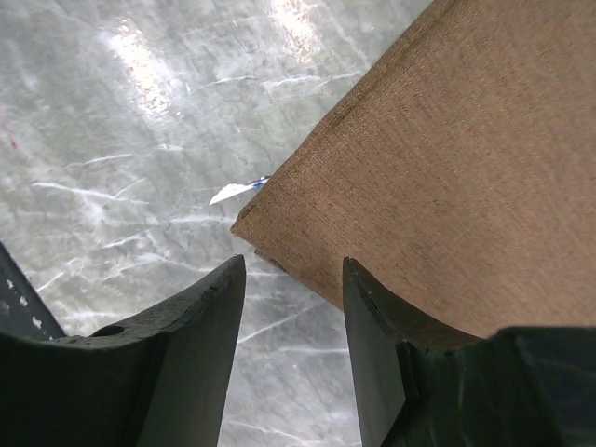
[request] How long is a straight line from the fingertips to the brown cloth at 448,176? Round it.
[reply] approx 4 in
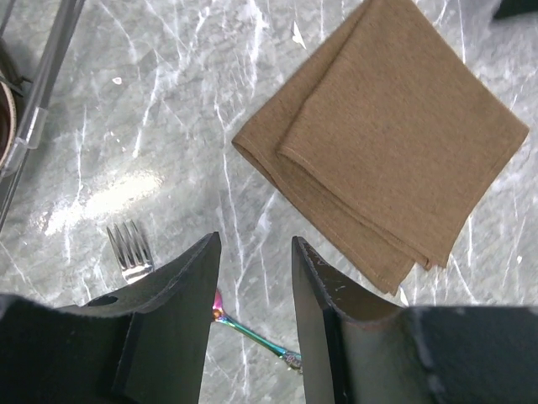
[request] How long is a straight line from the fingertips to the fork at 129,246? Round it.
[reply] approx 7 in
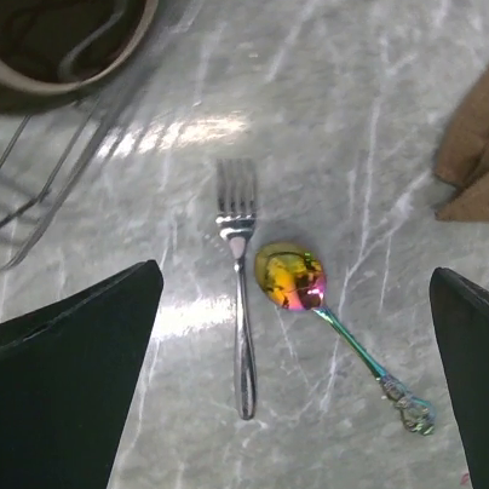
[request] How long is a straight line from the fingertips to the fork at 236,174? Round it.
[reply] approx 7 in
